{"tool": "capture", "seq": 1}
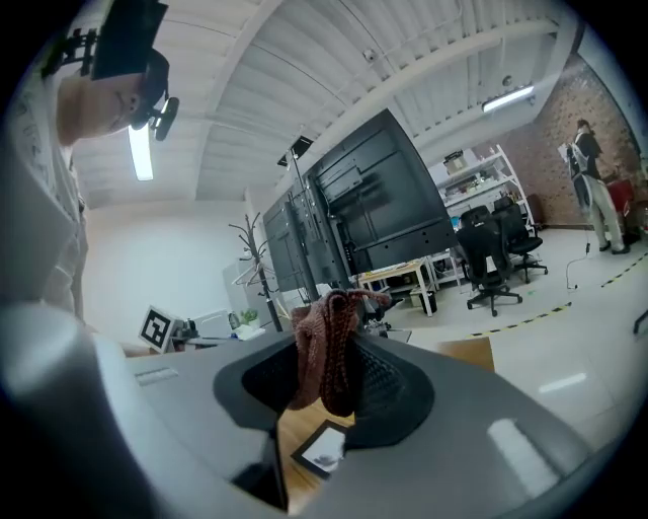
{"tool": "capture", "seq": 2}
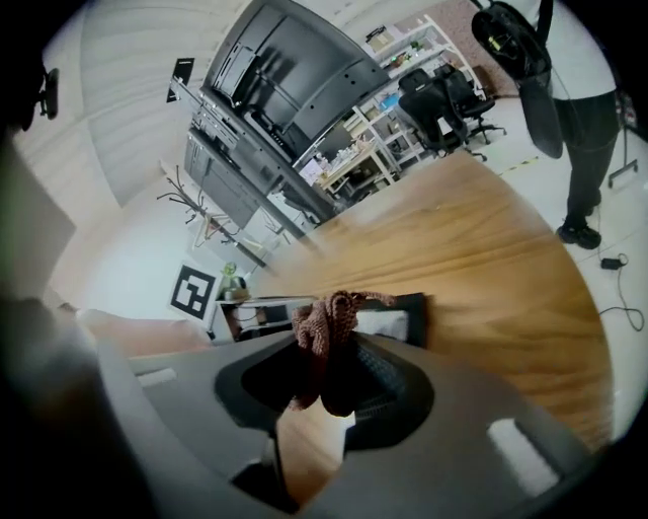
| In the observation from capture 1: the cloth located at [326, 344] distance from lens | 0.09 meters. |
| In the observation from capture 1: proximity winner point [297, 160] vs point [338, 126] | Point [297, 160]. |
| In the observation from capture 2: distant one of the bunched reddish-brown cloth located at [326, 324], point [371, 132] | Point [371, 132]. |
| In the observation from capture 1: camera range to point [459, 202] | 2.19 meters. |
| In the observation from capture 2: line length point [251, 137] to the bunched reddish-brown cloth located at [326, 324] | 0.63 meters. |
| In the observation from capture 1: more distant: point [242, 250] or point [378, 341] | Point [242, 250]. |
